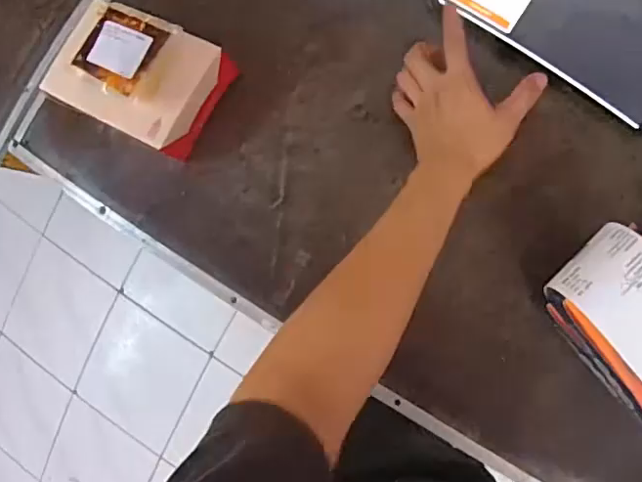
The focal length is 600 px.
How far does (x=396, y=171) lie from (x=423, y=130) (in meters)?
0.071

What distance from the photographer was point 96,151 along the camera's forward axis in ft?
2.053

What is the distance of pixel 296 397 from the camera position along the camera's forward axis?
12.95 inches

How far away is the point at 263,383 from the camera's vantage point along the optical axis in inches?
13.06

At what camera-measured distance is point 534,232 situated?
1.778ft

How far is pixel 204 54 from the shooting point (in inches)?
21.02

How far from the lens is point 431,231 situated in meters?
0.440

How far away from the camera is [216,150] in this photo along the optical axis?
606 mm

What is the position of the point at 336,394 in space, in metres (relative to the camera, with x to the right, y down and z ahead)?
(0.008, 0.089, 0.343)

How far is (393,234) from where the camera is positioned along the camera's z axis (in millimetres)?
430

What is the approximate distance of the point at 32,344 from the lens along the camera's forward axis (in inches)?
59.18

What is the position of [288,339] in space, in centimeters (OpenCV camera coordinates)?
(-1.9, 5.6, 34.5)

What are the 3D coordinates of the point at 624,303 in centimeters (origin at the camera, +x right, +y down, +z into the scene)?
(22.4, 4.2, 40.4)

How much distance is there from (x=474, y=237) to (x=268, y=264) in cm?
19.7
